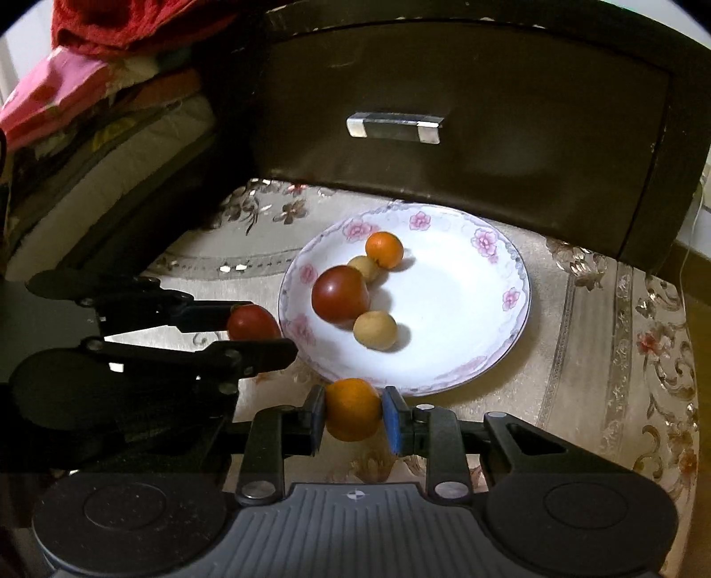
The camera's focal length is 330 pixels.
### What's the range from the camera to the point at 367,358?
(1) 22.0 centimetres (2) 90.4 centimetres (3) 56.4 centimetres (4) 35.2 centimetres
1

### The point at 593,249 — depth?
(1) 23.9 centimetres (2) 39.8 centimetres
1

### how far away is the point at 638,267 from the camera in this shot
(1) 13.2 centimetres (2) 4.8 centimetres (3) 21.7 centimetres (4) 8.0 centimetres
3

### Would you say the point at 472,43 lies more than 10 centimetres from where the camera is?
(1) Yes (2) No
1

